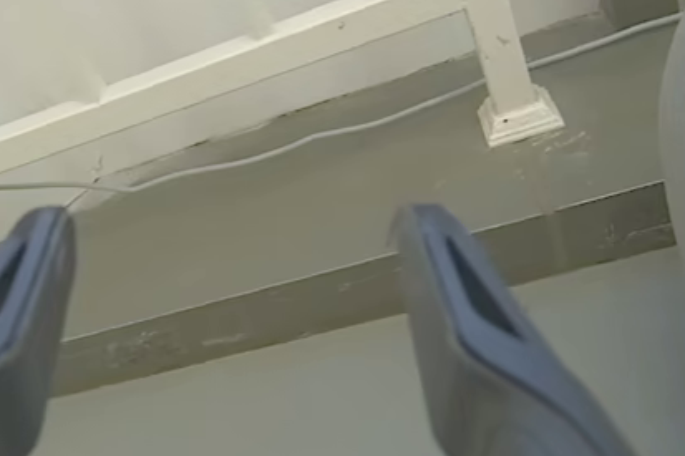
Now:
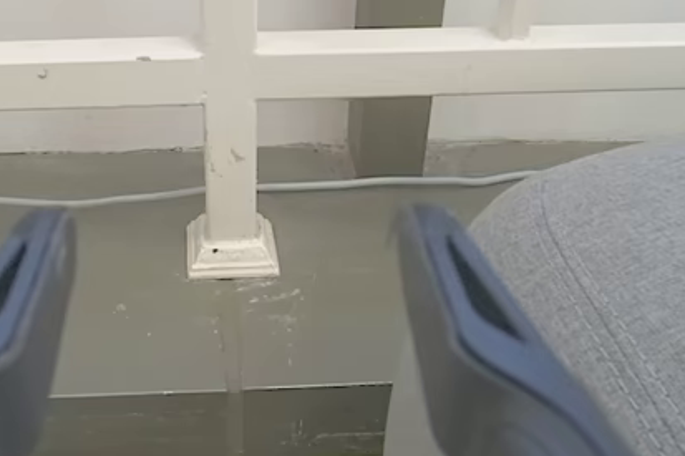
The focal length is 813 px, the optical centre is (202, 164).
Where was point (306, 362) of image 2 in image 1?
[603, 179]
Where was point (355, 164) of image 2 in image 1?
[612, 20]
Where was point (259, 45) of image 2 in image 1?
out of view
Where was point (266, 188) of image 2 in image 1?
[536, 64]
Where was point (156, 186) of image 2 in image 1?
[443, 90]
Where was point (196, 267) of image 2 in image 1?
[494, 137]
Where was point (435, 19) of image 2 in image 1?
out of view
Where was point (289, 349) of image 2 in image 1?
[587, 173]
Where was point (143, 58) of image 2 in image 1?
out of view
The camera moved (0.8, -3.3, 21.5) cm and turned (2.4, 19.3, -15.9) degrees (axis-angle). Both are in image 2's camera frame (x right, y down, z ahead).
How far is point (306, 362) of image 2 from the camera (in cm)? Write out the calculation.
Match in image 1: (603, 179)
Lens distortion: small
Corrected for the turn = (603, 179) rotated by (-2.4, -19.3, 15.9) degrees = (284, 274)
Disparity in y = 274 - 362 = -88 px
Pixels from centre = 274 - 164 = 110 px
Depth = (focal length * move down - pixels from centre * move ahead) / disparity = (813 * (-3.3) - 110 * 21.5) / (-88) = (-2682.9 - 2365) / (-88) = -5047.9 / (-88) = 57.4 cm
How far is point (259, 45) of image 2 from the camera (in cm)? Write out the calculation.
Match in image 1: out of view, so can't triangulate
Depth ≈ 58.1 cm
